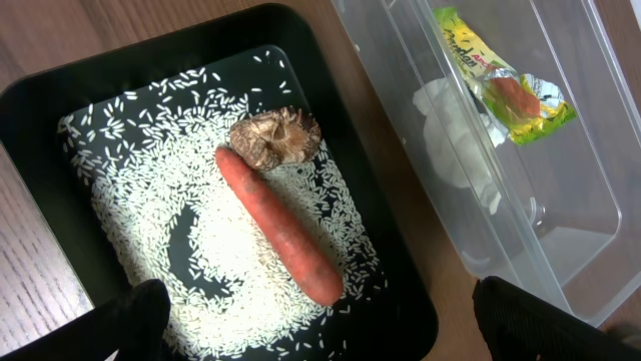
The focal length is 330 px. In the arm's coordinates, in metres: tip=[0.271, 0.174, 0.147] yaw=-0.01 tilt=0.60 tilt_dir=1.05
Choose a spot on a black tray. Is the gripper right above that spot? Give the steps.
Black tray: at (56, 91)
Spot straight below the gripper: (255, 237)
Error right in the picture ~ -0.121 m
Error up in the picture ~ 0.090 m
Picture right, in the arm's axes = (cos(yaw), sin(yaw)) = (cos(-0.01), sin(-0.01)) = (1.000, -0.010)
Picture up, in the arm's axes = (-sin(yaw), cos(yaw)) = (0.010, 1.000)
Move = error right * picture right + error up * picture up = -0.121 * (1.000, -0.010) + 0.090 * (0.010, 1.000) = (-0.120, 0.091) m
Target = tip + move = (0.271, 0.174) + (-0.120, 0.091) = (0.151, 0.265) m
Length of the move = sqrt((-0.120)**2 + 0.091**2) = 0.151 m
Lined up (within 0.02 m)? 0.151 >= 0.02, so no
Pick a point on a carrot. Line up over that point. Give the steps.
Carrot: at (314, 274)
Spot straight below the gripper: (255, 237)
Error right in the picture ~ 0.037 m
Error up in the picture ~ -0.023 m
Picture right, in the arm's axes = (cos(yaw), sin(yaw)) = (cos(-0.01), sin(-0.01)) = (1.000, -0.010)
Picture up, in the arm's axes = (-sin(yaw), cos(yaw)) = (0.010, 1.000)
Move = error right * picture right + error up * picture up = 0.037 * (1.000, -0.010) + (-0.023) * (0.010, 1.000) = (0.037, -0.023) m
Target = tip + move = (0.271, 0.174) + (0.037, -0.023) = (0.308, 0.151) m
Length of the move = sqrt(0.037**2 + (-0.023)**2) = 0.044 m
Lined up before moving (within 0.02 m)? 0.044 >= 0.02, so no
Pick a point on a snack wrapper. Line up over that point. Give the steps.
Snack wrapper: at (522, 98)
Spot straight below the gripper: (255, 237)
Error right in the picture ~ 0.176 m
Error up in the picture ~ 0.102 m
Picture right, in the arm's axes = (cos(yaw), sin(yaw)) = (cos(-0.01), sin(-0.01)) = (1.000, -0.010)
Picture up, in the arm's axes = (-sin(yaw), cos(yaw)) = (0.010, 1.000)
Move = error right * picture right + error up * picture up = 0.176 * (1.000, -0.010) + 0.102 * (0.010, 1.000) = (0.177, 0.100) m
Target = tip + move = (0.271, 0.174) + (0.177, 0.100) = (0.448, 0.274) m
Length of the move = sqrt(0.177**2 + 0.100**2) = 0.203 m
Lined up before moving (within 0.02 m)? 0.203 >= 0.02, so no
